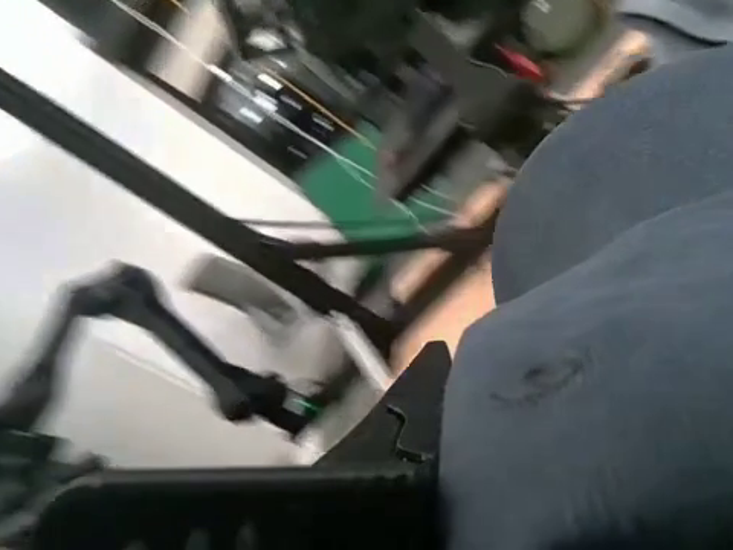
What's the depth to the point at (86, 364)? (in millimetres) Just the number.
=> 2958
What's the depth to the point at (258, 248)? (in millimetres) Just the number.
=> 705
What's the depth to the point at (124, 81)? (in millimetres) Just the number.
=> 3483
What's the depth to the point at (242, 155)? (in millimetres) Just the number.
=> 3706
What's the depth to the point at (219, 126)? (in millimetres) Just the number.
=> 3646
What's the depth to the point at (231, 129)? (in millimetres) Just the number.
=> 3652
